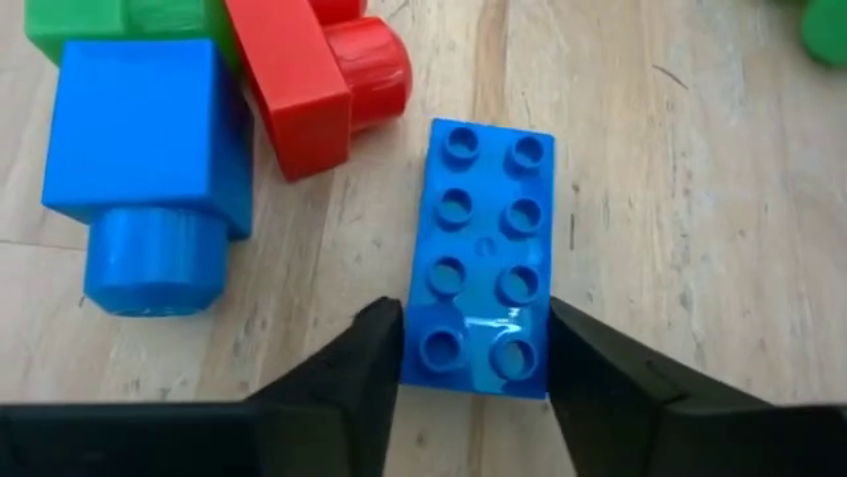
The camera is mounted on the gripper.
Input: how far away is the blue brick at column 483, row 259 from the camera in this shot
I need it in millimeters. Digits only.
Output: 99
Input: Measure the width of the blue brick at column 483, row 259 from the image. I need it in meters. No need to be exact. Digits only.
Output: 0.03
